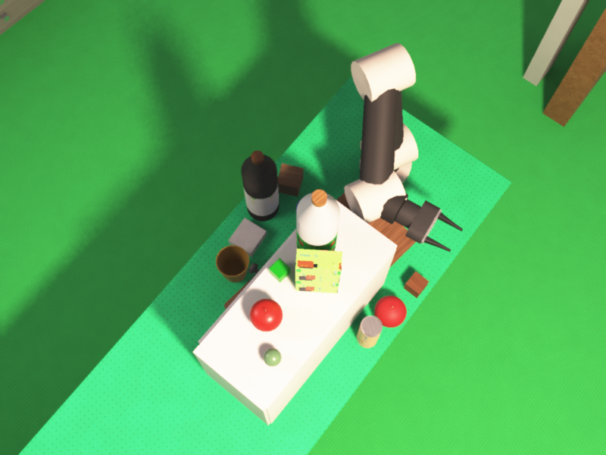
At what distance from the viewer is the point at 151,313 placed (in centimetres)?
199.0

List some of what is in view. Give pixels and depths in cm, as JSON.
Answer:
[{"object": "cup", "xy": [232, 263], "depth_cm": 203.5}, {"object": "bottle", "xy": [260, 186], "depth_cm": 186.6}]

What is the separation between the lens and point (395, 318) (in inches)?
75.56

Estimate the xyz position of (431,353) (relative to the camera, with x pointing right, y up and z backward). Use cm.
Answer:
(43.0, -42.0, -257.3)

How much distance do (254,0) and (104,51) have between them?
24.49 inches

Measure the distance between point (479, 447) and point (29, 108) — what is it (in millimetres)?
2010

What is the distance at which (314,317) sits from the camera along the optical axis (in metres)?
1.70

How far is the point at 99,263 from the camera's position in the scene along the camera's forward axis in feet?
8.79

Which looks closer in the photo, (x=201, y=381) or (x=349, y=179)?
(x=201, y=381)

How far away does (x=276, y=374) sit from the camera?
166.0 cm

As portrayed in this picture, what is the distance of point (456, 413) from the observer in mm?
2504

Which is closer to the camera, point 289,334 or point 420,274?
point 289,334

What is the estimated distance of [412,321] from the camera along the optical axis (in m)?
2.61

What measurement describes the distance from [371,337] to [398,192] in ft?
1.17

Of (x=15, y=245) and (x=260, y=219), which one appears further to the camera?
(x=15, y=245)

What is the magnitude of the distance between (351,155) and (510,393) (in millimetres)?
999

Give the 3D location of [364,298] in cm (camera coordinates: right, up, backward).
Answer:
(14.9, -17.1, -186.2)

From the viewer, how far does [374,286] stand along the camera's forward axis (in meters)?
1.87
